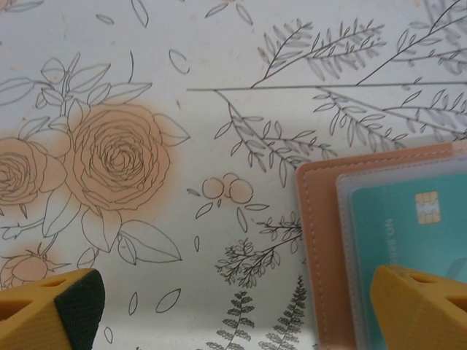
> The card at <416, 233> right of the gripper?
Yes.
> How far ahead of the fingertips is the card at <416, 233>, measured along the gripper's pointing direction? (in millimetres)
~14 mm.
